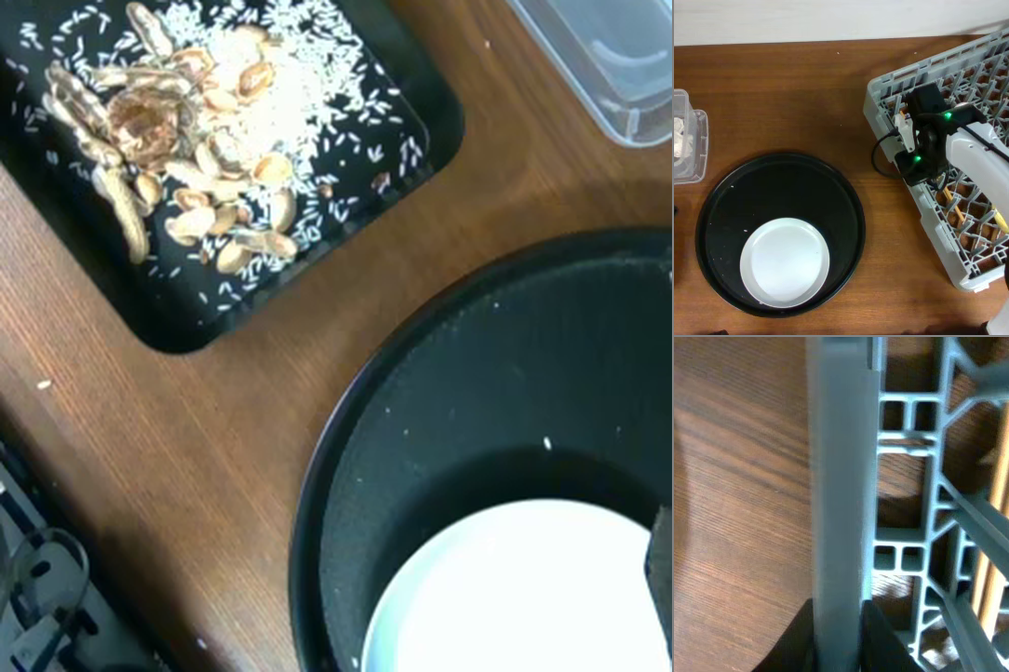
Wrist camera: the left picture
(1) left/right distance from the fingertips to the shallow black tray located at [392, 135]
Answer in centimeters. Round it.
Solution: 3 to the right
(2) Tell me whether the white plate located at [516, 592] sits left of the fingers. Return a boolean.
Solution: false
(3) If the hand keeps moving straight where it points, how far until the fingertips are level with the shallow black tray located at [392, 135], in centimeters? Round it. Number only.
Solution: 28
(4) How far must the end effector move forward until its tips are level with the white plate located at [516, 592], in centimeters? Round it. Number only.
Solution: 18
